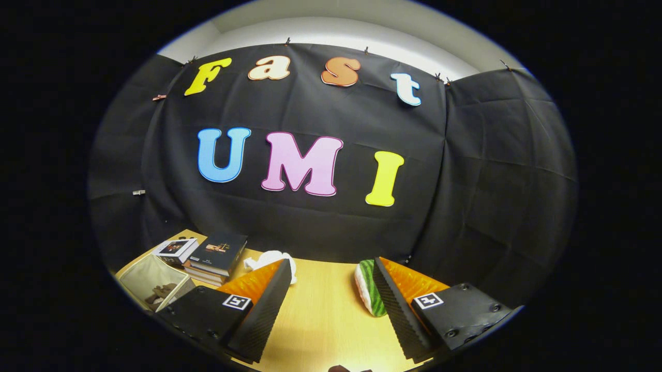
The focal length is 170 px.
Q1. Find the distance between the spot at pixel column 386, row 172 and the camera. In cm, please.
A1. approximately 82.8 cm

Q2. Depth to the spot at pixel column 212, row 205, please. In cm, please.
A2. approximately 72.7 cm

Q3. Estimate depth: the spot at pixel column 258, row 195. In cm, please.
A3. approximately 76.0 cm

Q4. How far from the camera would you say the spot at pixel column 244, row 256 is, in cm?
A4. approximately 63.9 cm

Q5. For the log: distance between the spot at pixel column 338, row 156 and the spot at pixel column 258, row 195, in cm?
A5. approximately 43.6 cm

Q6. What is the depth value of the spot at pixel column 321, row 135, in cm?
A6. approximately 74.0 cm

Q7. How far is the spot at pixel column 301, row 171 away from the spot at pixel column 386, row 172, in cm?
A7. approximately 41.6 cm

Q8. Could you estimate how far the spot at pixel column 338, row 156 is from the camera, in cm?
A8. approximately 77.4 cm

